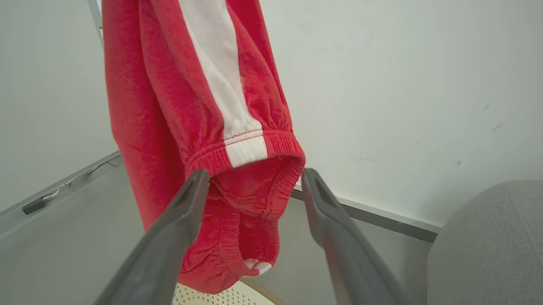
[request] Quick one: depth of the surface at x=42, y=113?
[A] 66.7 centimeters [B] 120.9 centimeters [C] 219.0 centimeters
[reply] [A] 66.7 centimeters
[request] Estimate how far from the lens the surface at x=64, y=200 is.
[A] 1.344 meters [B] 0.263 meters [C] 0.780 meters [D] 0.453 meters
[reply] [C] 0.780 meters
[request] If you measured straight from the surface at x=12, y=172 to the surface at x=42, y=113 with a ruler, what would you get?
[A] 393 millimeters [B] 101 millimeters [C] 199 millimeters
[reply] [C] 199 millimeters
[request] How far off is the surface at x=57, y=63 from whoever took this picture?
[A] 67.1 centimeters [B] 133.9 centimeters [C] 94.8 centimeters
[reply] [A] 67.1 centimeters
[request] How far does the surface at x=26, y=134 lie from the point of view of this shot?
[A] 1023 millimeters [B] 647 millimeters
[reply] [B] 647 millimeters
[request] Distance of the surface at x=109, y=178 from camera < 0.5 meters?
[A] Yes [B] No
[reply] [B] No
